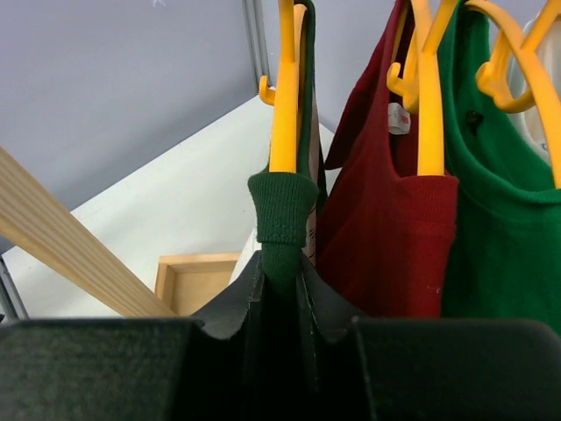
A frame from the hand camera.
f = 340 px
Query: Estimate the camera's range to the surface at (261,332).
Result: About 10 centimetres.
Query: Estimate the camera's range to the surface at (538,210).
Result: About 12 centimetres.
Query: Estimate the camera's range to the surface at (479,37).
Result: About 24 centimetres.
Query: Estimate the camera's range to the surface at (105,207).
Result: About 72 centimetres.
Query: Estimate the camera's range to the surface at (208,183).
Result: About 73 centimetres.
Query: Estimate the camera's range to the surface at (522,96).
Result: About 16 centimetres.
